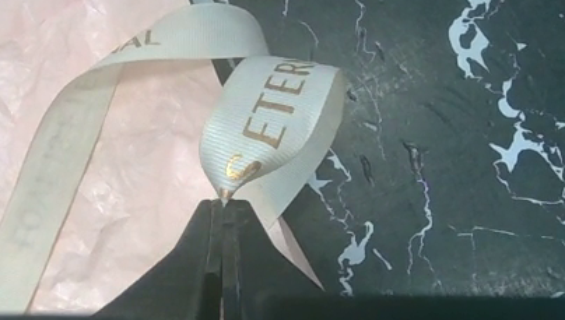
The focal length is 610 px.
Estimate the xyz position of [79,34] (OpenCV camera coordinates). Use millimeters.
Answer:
(-90, -56, 259)

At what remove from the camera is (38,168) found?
252mm

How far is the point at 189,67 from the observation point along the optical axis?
255mm

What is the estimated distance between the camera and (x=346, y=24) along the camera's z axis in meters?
0.281

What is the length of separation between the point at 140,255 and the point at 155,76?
7.6 centimetres

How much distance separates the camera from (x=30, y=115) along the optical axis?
253mm

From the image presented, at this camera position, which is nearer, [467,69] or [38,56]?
[38,56]

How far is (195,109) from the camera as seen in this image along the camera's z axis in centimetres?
25.6

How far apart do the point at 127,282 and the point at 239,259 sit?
16.4 centimetres

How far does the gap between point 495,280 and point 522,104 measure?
7.8 centimetres

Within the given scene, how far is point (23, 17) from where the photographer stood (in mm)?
267

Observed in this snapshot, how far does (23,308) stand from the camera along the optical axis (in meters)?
0.250

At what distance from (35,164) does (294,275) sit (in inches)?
7.51

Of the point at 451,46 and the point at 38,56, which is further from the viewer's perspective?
the point at 451,46

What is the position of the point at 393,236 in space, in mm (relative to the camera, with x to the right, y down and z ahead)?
(48, 34, 275)

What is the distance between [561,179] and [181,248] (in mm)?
216

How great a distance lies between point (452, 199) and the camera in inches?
10.81

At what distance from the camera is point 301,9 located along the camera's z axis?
28.3cm

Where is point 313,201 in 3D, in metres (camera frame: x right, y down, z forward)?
(0.014, 0.019, 0.277)
